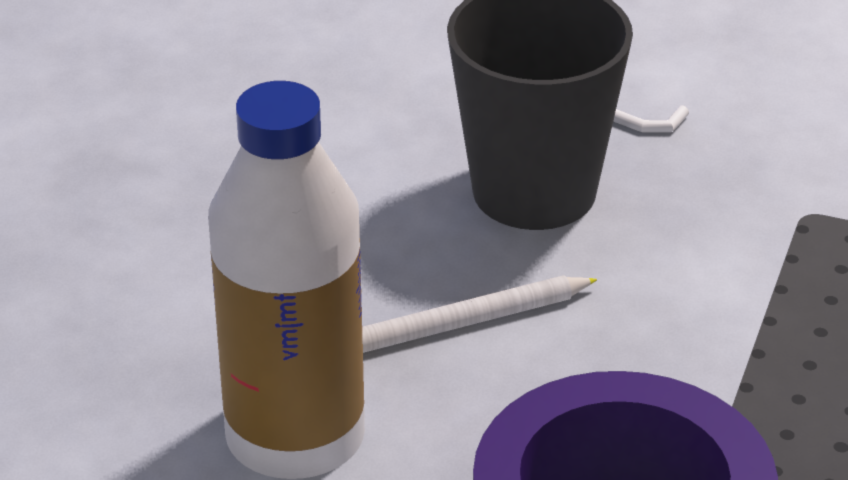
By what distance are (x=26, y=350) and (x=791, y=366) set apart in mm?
315

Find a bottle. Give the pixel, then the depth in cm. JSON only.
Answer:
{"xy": [287, 291], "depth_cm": 85.4}

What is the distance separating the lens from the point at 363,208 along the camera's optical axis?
104.6cm

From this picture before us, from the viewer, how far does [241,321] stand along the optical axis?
2.854ft

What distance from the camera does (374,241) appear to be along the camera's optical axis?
3.372ft

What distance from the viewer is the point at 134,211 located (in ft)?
3.43

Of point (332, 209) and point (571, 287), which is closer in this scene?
point (332, 209)

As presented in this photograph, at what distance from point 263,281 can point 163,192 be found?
0.21 metres

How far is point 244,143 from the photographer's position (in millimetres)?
835

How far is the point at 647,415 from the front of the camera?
2.887 feet

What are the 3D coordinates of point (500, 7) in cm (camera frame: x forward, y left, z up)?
(103.0, -3.4, 10.2)

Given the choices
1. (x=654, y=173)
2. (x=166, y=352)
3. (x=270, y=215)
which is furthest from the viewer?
(x=654, y=173)

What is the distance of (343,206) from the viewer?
2.805 feet

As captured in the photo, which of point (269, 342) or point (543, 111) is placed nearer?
point (269, 342)

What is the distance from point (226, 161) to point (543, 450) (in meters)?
0.26

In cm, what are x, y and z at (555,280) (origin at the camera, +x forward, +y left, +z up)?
(99.1, -5.5, -1.7)

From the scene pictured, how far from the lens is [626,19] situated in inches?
39.61

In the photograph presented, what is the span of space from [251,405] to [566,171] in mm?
194
